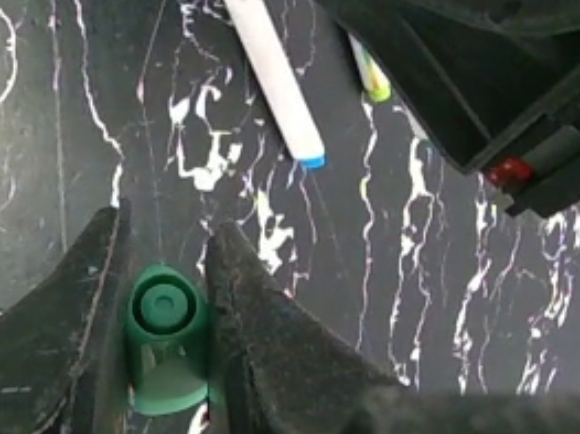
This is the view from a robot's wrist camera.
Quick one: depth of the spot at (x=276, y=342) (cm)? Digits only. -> 9.1
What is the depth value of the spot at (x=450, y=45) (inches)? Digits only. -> 9.9
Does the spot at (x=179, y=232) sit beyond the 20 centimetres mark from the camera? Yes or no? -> yes
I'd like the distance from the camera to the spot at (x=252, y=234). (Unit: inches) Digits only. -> 13.5
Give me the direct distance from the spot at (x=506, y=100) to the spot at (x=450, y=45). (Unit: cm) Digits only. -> 2.2
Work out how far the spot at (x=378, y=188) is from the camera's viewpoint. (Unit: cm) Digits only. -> 39.7
